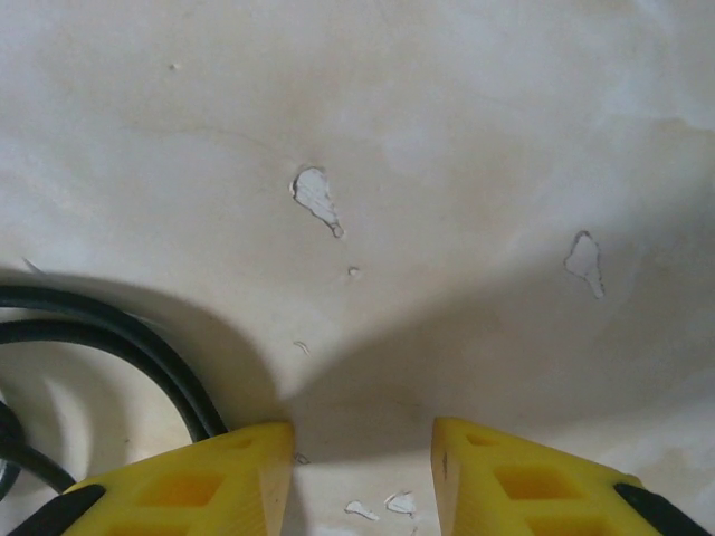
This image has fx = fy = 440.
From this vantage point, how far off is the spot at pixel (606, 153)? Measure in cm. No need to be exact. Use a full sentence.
In this image, the depth of the spot at pixel (606, 153) is roughly 7 cm.
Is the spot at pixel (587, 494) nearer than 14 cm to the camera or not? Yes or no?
yes
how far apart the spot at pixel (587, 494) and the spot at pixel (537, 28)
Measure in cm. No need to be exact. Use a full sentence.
Going straight from the spot at pixel (587, 494) to the spot at pixel (537, 28) covers 7 cm.
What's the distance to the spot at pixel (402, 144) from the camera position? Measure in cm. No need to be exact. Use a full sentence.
The spot at pixel (402, 144) has a depth from the camera of 6 cm.
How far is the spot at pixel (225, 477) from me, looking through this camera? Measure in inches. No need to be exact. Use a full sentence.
The spot at pixel (225, 477) is at a depth of 3 in.
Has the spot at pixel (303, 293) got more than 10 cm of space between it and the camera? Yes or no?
no
